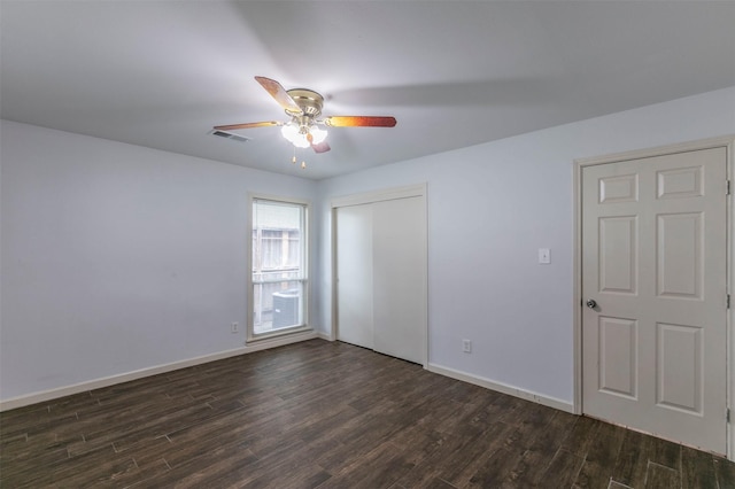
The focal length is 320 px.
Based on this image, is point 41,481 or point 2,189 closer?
point 41,481

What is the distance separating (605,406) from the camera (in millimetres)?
2621

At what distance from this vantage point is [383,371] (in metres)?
3.70

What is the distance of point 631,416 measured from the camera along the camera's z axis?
98.8 inches

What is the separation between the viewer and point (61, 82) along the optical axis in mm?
2146

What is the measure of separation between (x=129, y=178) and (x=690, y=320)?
5.23 meters

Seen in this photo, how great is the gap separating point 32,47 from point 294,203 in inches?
131

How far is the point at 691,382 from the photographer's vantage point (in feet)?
7.53

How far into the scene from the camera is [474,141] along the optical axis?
10.8 ft

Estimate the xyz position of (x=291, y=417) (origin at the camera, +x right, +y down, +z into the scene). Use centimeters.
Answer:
(-65, 146, 268)

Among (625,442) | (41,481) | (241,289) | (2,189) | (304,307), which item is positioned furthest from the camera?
(304,307)

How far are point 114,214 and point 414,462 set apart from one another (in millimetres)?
3696

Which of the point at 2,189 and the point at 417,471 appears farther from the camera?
the point at 2,189

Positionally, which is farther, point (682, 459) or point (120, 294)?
point (120, 294)

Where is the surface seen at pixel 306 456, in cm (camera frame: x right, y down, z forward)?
(-42, 146, 218)

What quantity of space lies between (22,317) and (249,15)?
3.39 metres

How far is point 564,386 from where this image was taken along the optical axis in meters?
2.80

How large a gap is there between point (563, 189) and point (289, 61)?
97.8 inches

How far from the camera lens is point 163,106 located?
2.51m

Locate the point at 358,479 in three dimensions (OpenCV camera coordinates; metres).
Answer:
(-0.05, 1.45, 1.96)

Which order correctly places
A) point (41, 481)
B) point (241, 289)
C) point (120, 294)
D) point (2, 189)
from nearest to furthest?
point (41, 481) < point (2, 189) < point (120, 294) < point (241, 289)

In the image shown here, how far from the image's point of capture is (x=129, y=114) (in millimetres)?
2660

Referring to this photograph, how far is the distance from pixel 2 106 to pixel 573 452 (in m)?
5.04
